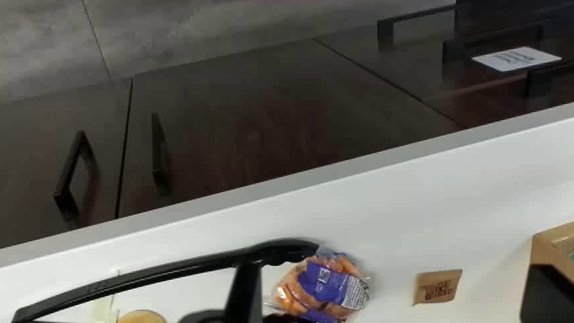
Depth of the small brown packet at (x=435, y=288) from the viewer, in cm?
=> 59.7 cm
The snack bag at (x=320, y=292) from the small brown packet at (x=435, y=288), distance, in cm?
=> 16.9 cm
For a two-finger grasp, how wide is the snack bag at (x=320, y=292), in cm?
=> 8.2 cm
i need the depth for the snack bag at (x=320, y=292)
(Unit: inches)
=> 20.1 in
